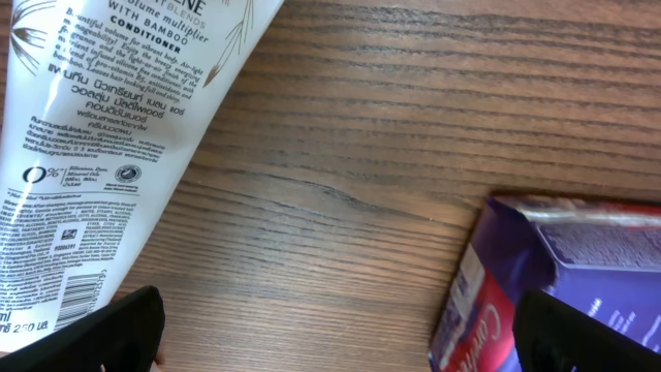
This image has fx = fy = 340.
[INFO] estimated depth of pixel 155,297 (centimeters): 9
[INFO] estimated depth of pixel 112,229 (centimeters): 13
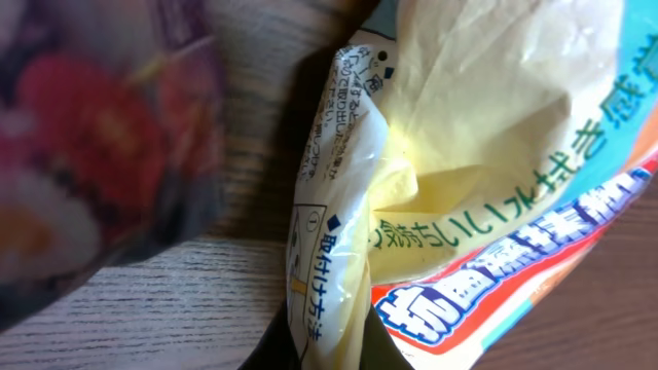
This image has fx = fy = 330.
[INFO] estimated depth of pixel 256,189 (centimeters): 11
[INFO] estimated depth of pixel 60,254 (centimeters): 9
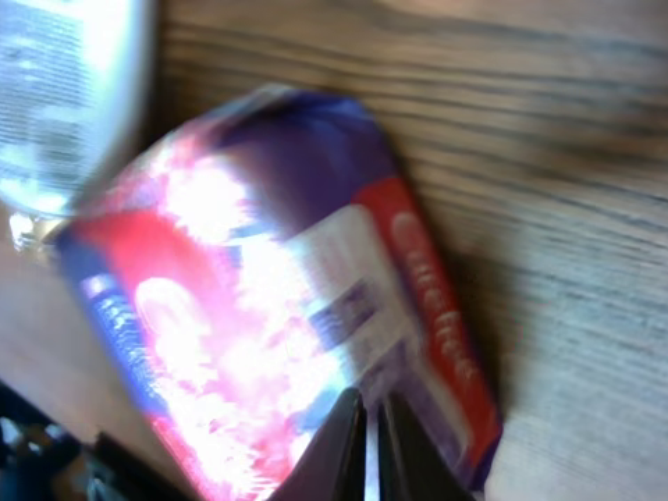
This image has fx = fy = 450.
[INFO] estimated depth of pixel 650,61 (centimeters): 8
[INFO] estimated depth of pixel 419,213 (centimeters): 13
